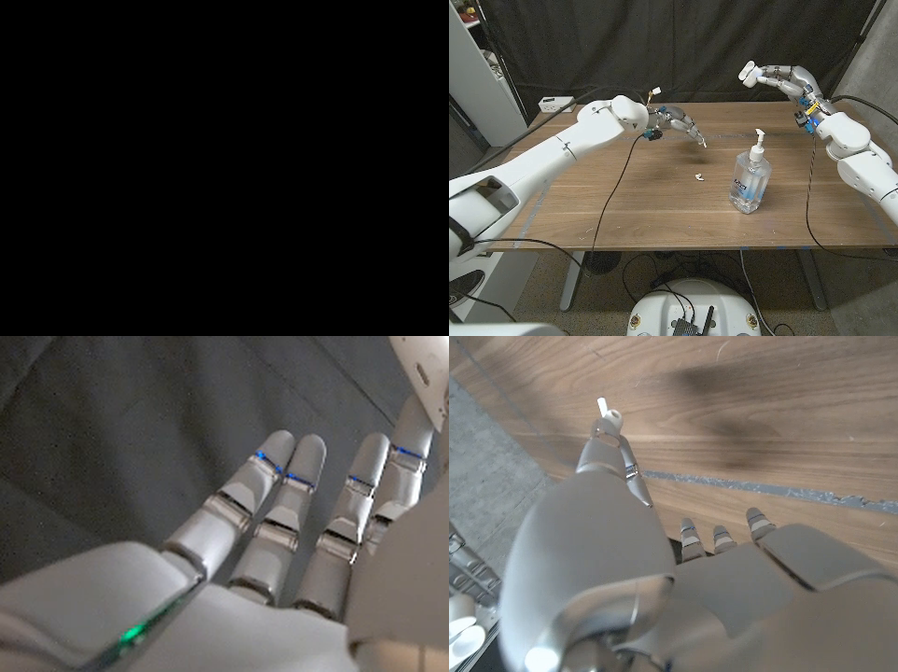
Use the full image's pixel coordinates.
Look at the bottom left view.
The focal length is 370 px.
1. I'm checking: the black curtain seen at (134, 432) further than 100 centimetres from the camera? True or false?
false
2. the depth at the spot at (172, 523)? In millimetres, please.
Estimated at 501 millimetres.
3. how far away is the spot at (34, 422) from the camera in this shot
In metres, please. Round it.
0.48 metres or so.
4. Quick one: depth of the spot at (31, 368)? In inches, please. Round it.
It's 19 inches away.
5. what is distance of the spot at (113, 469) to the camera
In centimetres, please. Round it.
The spot at (113, 469) sits about 49 centimetres away.
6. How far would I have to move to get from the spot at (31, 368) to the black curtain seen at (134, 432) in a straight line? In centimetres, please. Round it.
I get 11 centimetres.
